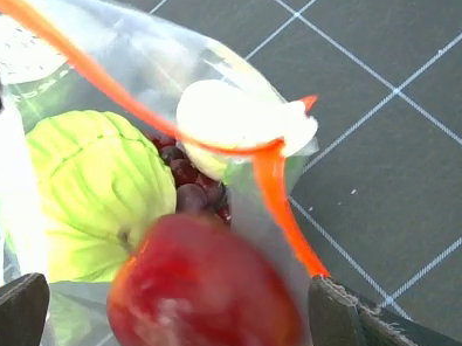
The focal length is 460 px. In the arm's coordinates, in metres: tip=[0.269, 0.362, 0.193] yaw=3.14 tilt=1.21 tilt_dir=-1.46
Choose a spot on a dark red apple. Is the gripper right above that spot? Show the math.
Dark red apple: at (193, 343)
Spot straight below the gripper: (254, 338)
Error right in the image ≈ 0.002 m
Error up in the image ≈ -0.016 m
Image right, in the arm's axes = (cos(yaw), sin(yaw)) = (cos(3.14), sin(3.14)) = (-1.000, 0.002)
Image up, in the arm's axes = (-sin(yaw), cos(yaw)) = (-0.002, -1.000)
Move = error right × image right + error up × image up = 0.002 × (-1.000, 0.002) + (-0.016) × (-0.002, -1.000) = (-0.002, 0.016) m
New position = tip + move = (0.269, 0.362) + (-0.002, 0.016) = (0.267, 0.378) m
Length of the move = √((-0.002)² + 0.016²) = 0.016 m
Lined up (within 0.02 m)? 0.016 < 0.02, so yes
